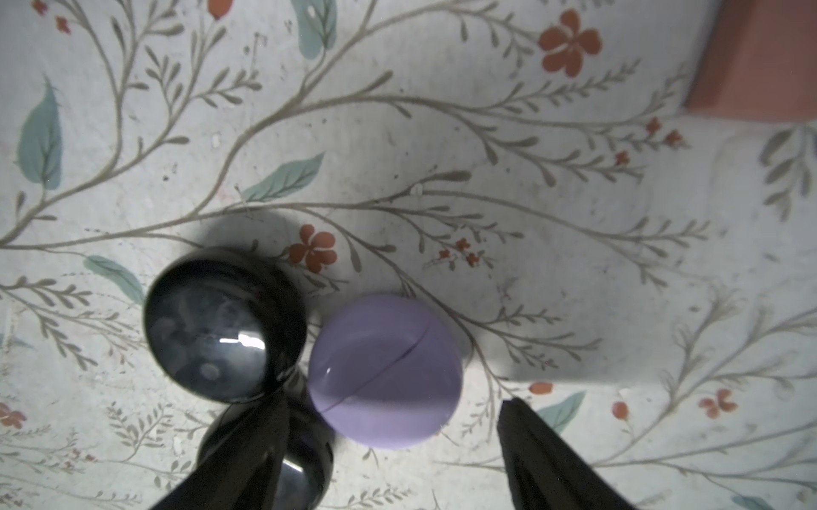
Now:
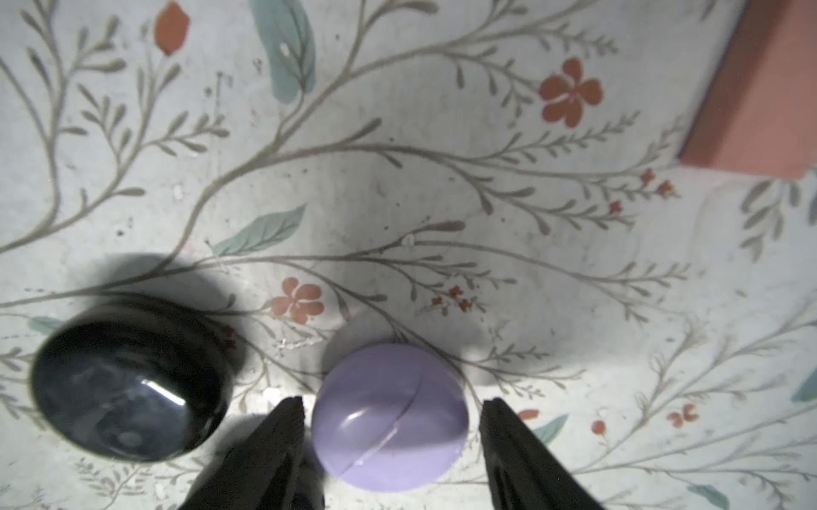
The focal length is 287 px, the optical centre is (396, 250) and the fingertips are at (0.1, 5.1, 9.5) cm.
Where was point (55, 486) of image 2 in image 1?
[88, 430]
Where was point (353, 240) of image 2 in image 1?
[366, 189]
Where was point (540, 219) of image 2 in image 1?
[545, 170]
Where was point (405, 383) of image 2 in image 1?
[402, 334]
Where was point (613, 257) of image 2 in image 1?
[624, 212]
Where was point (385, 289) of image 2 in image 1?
[394, 239]
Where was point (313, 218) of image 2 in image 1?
[330, 166]
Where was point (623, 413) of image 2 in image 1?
[647, 395]
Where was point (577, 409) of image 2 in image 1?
[595, 386]
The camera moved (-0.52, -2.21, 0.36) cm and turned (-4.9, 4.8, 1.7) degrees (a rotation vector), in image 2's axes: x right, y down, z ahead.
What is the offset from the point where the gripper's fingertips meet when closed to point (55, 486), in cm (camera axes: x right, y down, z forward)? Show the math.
Match in image 1: (88, 430)
Lens distortion: small
With the camera's turn undone = (88, 430) rotated by (4.9, -4.8, -1.7) degrees = (56, 422)
Shift in y = 422 - 486 = -64 px
Pixels from centre = 422 - 250 = 172 px
Depth = (focal length * move down - pixels from centre * move ahead) / shift = (287 * (-2.21) - 172 * 0.36) / (-64) = (-634.27 - 61.92) / (-64) = -696.19 / (-64) = 10.9 cm
Right of the camera: about -13.0 cm
Down from the camera: about 8.4 cm
Offset = (right, down, depth) - fingertips = (-13.0, 8.4, 10.9) - (0.1, 5.1, 9.5) = (-13.1, 3.3, 1.4) cm
Between the fingers? no
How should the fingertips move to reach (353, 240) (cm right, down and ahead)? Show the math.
Match in image 1: (366, 189)
Lens distortion: small
With the camera's turn undone = (366, 189) rotated by (4.9, -4.8, -1.7) degrees = (338, 163)
Shift in y = 163 - 240 = -77 px
Pixels from centre = 163 - 250 = -87 px
Depth = (focal length * move down - pixels from centre * move ahead) / shift = (287 * (-2.21) - (-87) * 0.36) / (-77) = (-634.27 - (-31.32)) / (-77) = -602.95 / (-77) = 7.8 cm
Right of the camera = (x - centre x) * depth / focal length = (353 - 396) * 7.8 / 287 = -1.2 cm
Down from the camera = (y - centre y) * depth / focal length = (240 - 250) * 7.8 / 287 = -0.3 cm
Offset = (right, down, depth) - fingertips = (-1.2, -0.3, 7.8) - (0.1, 5.1, 9.5) = (-1.3, -5.4, -1.7) cm
Between the fingers? no
